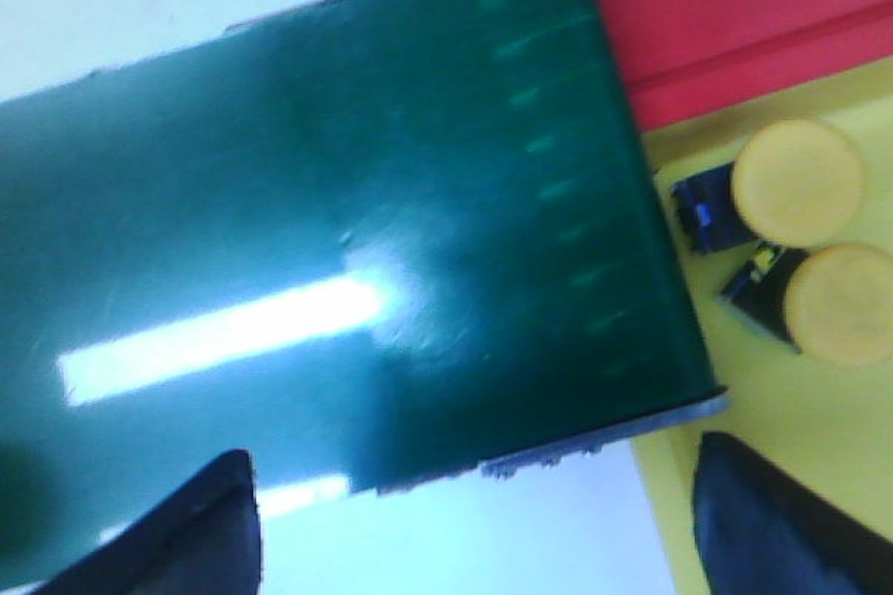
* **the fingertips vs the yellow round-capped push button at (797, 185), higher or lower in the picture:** Lower.
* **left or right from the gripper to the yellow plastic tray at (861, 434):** Right.
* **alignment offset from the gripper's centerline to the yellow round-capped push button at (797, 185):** Right 9.1 cm / up 2.7 cm.
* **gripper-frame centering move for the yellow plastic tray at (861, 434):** Right 14.9 cm / down 8.0 cm.
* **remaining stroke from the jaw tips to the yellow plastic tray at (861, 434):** 15.4 cm.
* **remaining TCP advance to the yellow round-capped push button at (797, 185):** 11.3 cm.
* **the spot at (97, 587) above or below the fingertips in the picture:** Below.
